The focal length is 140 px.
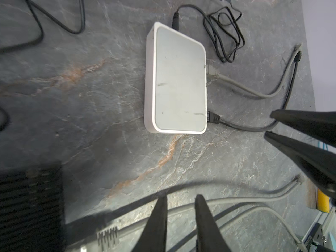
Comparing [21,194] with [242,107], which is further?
[242,107]

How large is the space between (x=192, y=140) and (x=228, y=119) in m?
0.080

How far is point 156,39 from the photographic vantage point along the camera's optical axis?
0.140 metres

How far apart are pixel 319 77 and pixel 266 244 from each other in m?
0.578

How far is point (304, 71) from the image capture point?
0.419 m

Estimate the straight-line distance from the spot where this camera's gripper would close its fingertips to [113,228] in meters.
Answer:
0.063

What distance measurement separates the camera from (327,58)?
472 millimetres

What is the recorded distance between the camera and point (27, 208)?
0.087m

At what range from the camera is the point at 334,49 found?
45.4cm

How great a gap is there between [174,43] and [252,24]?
0.239m

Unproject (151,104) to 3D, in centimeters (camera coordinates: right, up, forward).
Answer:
(-1.5, 1.9, 13.5)

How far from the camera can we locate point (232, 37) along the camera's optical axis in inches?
9.34

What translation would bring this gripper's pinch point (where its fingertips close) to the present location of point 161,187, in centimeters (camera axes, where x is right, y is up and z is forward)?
(-1.2, -1.2, 6.1)

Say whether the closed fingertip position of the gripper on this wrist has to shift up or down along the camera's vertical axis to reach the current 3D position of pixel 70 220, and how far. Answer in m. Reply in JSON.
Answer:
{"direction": "down", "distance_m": 0.018}

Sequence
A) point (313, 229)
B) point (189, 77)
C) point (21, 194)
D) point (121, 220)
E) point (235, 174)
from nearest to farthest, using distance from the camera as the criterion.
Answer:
point (21, 194), point (121, 220), point (189, 77), point (235, 174), point (313, 229)

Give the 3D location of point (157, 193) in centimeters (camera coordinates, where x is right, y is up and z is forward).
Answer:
(-1.1, -6.7, 15.3)

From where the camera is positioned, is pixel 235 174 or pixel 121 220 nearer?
pixel 121 220

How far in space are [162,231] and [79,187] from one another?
0.089m

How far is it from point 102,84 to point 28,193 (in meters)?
0.088

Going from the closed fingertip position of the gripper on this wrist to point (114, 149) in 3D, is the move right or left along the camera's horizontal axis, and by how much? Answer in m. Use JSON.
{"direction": "left", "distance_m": 0.055}

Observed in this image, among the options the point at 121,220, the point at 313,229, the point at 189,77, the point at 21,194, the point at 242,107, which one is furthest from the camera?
the point at 313,229

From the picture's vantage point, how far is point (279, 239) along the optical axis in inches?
10.68

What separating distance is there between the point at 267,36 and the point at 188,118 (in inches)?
12.68

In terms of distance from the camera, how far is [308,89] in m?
0.428

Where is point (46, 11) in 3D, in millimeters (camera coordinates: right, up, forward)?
(-96, 85, 119)

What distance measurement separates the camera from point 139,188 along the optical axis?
0.144m

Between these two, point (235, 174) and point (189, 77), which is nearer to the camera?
point (189, 77)
